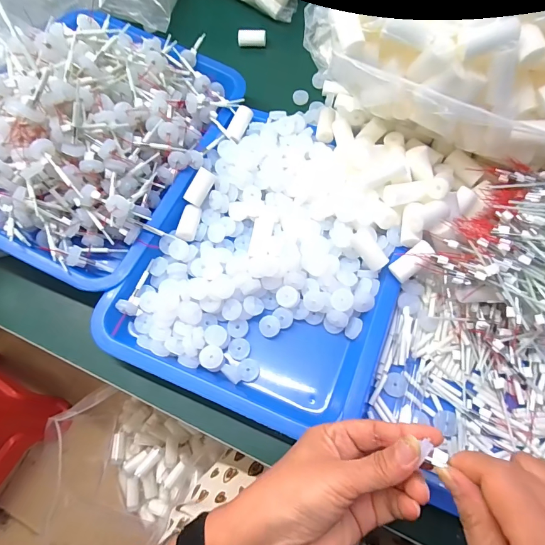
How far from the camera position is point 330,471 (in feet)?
0.752

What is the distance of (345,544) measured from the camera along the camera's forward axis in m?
0.235

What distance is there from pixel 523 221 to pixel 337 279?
166 mm

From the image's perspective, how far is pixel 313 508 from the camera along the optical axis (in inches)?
8.50

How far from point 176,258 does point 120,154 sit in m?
0.117

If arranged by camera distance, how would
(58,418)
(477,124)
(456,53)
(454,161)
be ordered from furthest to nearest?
1. (58,418)
2. (454,161)
3. (477,124)
4. (456,53)

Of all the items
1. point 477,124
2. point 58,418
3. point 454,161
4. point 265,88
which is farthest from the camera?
point 265,88

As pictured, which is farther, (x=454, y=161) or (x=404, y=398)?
(x=454, y=161)

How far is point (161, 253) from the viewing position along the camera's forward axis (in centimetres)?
38.7

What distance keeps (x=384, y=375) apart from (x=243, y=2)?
60.3 centimetres

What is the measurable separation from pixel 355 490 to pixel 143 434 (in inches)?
19.70

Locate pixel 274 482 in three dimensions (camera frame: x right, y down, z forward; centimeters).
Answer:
(0.1, 13.2, 23.0)

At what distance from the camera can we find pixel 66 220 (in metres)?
0.366

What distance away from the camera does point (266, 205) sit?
1.298 ft

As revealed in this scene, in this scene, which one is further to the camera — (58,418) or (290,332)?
(58,418)

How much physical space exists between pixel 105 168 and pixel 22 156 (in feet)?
0.233

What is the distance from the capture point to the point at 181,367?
34.3 cm

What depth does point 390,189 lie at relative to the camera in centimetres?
35.3

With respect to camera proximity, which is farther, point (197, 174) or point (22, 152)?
point (197, 174)

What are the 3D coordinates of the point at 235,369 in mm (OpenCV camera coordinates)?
(-34, 91, 343)

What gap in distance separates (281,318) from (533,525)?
0.230 m

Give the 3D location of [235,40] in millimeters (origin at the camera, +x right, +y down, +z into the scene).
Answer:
(-57, -354, 558)

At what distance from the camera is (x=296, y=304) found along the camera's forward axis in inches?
14.23
